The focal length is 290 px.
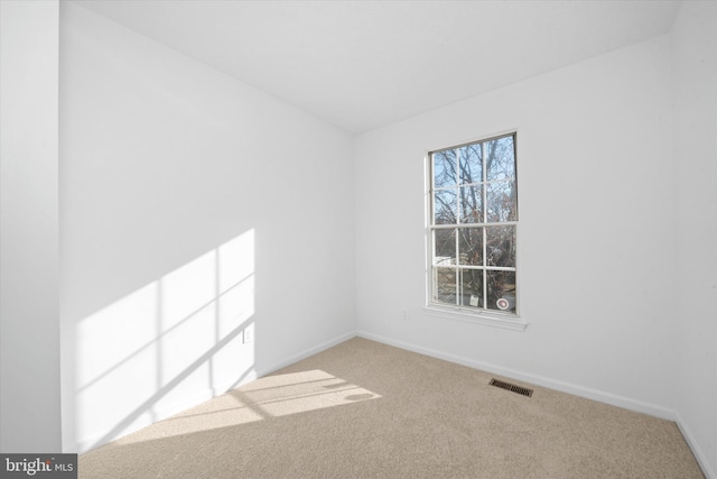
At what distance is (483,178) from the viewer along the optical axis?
3.03m

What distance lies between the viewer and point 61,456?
1.16 metres

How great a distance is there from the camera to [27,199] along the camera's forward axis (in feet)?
3.50

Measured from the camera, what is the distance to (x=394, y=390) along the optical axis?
254 cm

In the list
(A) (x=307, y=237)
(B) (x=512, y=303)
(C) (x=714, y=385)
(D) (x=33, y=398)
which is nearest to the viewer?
(D) (x=33, y=398)

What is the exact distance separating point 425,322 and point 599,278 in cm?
169

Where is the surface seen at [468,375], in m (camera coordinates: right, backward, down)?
(1.08, -2.82, 1.33)

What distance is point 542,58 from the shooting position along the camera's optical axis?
2.42 metres

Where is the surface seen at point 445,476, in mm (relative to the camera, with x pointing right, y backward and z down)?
(485, -1611, 1322)

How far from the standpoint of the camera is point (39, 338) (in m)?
1.08

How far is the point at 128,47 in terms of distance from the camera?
6.71 ft

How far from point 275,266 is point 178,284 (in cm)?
92

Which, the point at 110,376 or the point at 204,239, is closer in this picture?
the point at 110,376

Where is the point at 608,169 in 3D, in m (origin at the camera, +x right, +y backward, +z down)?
(2.01, -2.31, -0.56)

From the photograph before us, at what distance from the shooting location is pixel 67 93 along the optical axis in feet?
5.82

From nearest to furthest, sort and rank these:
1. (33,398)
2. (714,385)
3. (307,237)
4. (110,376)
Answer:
(33,398) → (714,385) → (110,376) → (307,237)

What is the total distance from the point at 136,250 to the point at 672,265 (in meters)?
3.85

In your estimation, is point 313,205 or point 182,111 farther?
point 313,205

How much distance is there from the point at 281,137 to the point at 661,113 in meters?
3.19

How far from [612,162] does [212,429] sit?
3642 mm

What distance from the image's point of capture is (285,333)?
3.07 metres

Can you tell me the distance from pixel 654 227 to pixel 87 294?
156 inches
